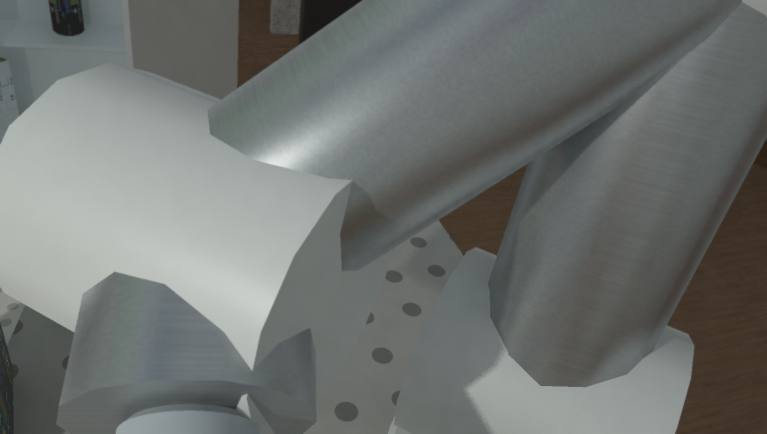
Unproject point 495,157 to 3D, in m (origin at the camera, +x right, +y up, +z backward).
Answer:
(0.036, 0.019, -0.208)

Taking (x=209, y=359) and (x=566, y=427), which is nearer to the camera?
(x=209, y=359)

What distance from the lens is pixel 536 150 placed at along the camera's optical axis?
0.713 ft

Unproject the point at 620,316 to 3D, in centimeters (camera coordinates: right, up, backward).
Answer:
(9.6, -4.0, -25.7)

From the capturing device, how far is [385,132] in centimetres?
19.5

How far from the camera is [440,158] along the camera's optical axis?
7.90 inches

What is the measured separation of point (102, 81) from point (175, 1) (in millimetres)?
1192

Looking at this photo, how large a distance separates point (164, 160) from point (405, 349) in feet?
1.022

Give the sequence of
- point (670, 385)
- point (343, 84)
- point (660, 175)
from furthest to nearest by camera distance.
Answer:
point (670, 385), point (660, 175), point (343, 84)

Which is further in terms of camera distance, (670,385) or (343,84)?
(670,385)

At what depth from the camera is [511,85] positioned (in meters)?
0.193

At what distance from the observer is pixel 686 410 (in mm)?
1570

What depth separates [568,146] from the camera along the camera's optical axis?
0.244 m

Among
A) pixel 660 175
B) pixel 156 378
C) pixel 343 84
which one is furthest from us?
pixel 660 175

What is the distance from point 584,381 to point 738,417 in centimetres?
158.4

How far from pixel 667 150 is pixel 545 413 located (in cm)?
12.6

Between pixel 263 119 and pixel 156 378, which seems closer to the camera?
pixel 156 378

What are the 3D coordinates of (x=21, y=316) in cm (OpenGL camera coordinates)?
(-25.5, -7.0, -44.9)

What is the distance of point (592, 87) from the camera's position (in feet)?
0.657

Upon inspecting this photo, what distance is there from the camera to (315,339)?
0.225 m

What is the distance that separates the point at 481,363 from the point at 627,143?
119 millimetres

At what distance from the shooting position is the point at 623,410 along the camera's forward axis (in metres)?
0.271

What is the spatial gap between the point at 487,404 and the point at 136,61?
1161 millimetres
